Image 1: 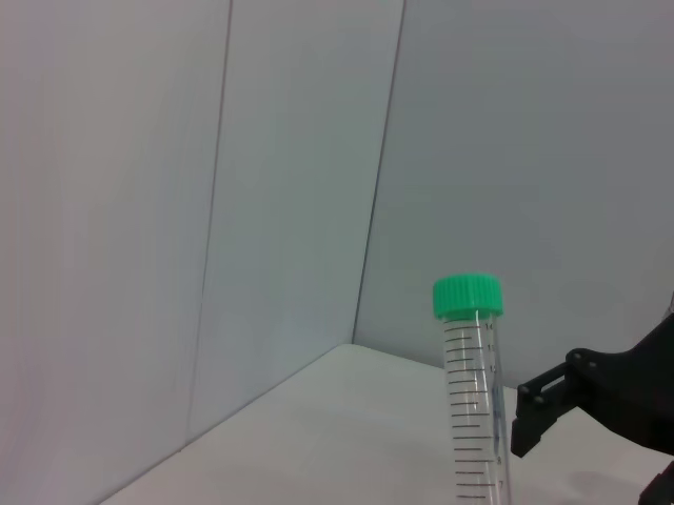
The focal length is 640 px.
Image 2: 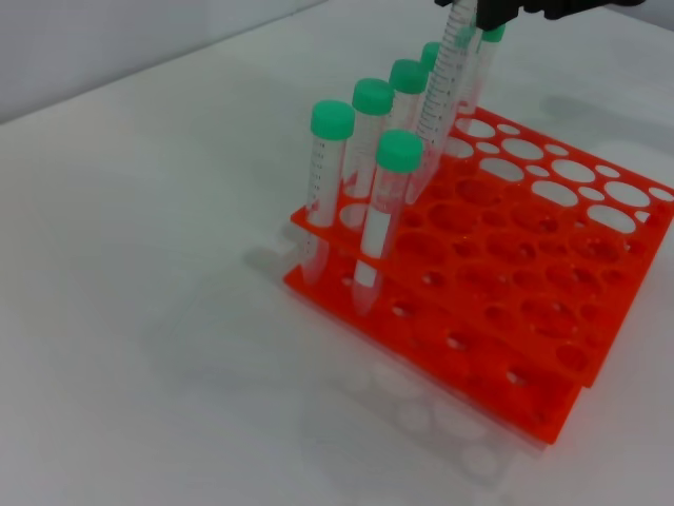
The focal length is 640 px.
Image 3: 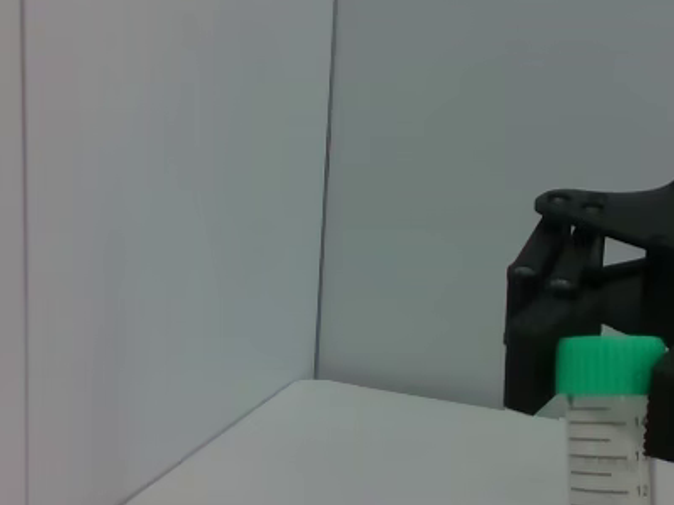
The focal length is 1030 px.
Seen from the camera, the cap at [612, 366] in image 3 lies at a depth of 242 mm.
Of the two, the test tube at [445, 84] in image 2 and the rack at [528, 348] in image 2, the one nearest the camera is the rack.
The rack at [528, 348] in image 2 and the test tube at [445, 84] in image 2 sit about 144 mm from each other.
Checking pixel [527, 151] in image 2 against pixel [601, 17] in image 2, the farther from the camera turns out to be pixel [601, 17] in image 2.
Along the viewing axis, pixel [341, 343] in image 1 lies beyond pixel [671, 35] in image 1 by 182 mm.
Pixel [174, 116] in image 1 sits 460 mm from the camera.
